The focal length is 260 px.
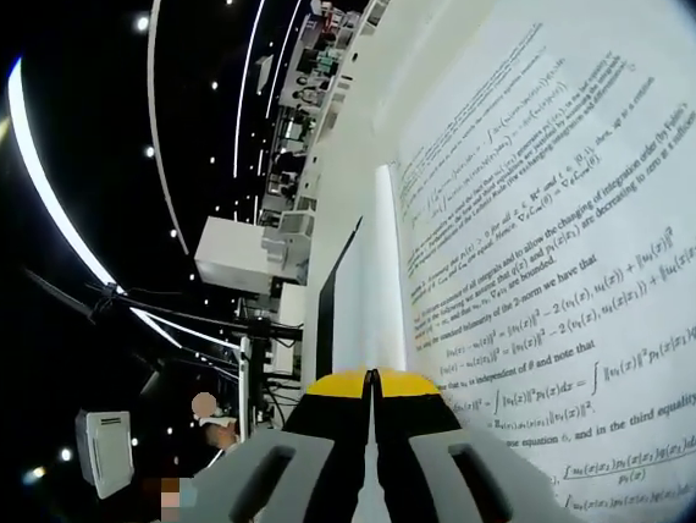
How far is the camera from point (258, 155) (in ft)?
16.734

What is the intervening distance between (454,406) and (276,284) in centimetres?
462.6

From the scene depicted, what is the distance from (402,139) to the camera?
0.174 metres

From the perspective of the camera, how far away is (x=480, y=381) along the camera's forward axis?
68mm

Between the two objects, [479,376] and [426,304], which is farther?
[426,304]

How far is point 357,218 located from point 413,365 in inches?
8.41

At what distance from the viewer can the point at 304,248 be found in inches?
144.20

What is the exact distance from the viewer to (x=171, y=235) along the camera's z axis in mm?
3375

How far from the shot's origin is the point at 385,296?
0.483ft

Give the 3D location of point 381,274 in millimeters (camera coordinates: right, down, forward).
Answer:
(21, 8, 157)

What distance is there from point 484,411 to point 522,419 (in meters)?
0.015

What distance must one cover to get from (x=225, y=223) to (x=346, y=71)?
12.111 feet

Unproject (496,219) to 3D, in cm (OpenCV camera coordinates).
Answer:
(5.0, -1.4, 7.6)

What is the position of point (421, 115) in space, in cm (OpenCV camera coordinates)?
(4.8, -9.7, 14.7)

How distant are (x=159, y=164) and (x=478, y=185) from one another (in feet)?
11.403

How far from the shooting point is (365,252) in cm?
22.5

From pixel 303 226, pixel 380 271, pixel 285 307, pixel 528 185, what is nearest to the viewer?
pixel 528 185

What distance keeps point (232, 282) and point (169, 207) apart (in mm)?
2016

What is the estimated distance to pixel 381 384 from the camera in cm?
9.3

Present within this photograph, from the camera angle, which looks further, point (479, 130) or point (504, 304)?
point (479, 130)

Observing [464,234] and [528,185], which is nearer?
[528,185]

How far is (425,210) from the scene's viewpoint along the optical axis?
0.408 ft

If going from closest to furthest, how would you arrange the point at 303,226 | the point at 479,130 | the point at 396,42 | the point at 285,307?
the point at 479,130 → the point at 396,42 → the point at 285,307 → the point at 303,226
